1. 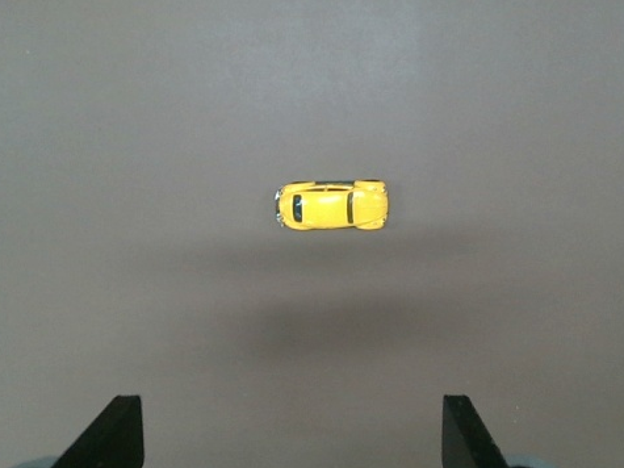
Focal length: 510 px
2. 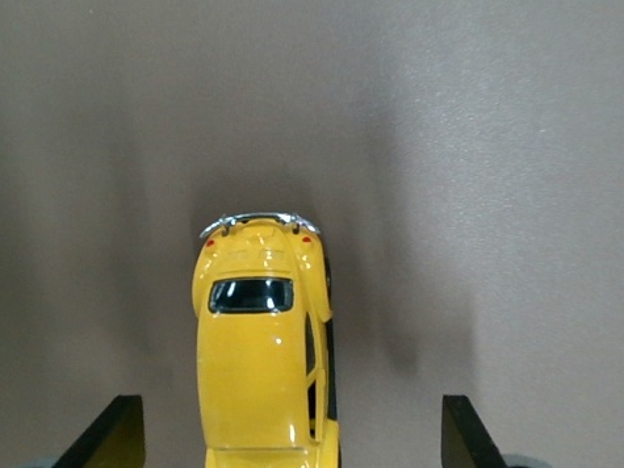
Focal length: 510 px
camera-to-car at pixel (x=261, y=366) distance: 15.9 centimetres
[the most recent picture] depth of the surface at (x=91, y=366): 20.1 centimetres
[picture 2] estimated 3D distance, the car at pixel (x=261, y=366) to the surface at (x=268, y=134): 7.9 centimetres
